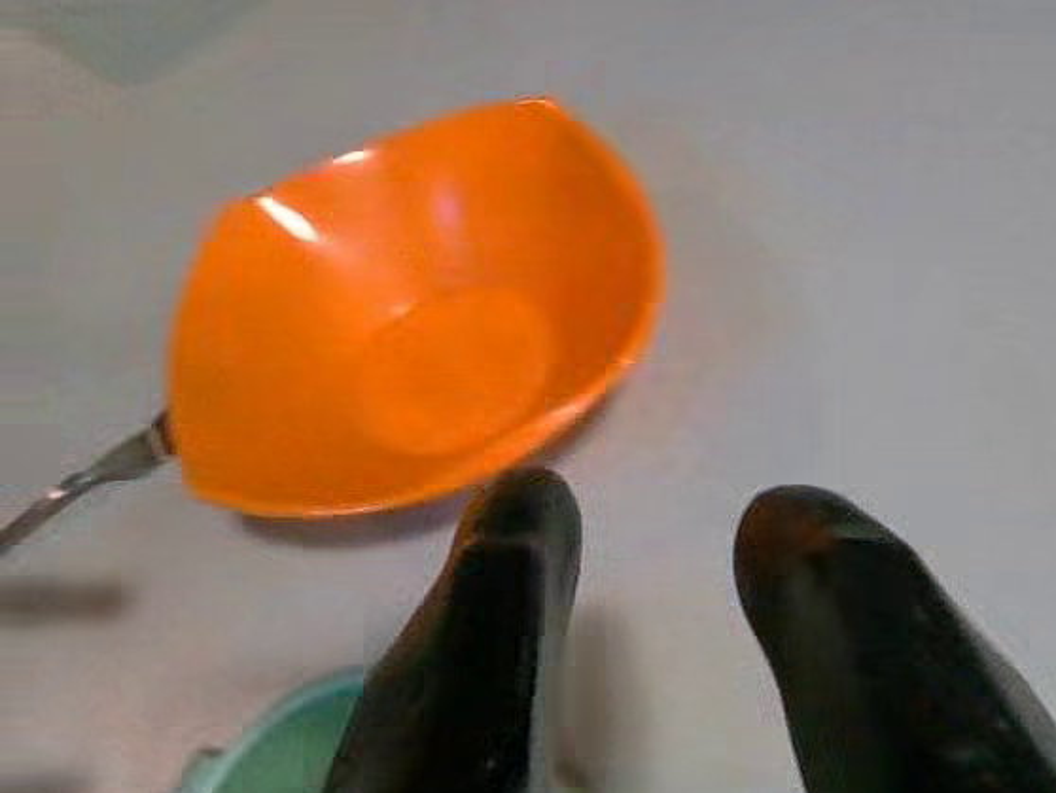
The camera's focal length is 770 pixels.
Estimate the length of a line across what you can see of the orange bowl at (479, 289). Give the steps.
Real span ≈ 18.9 cm
Edge pixels: (171, 413), (654, 219)
Apparent span = √((654 − 171)² + (413 − 219)²) = 521 px
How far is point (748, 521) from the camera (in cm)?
10.4
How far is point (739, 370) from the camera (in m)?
0.283
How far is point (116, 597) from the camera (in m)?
0.285
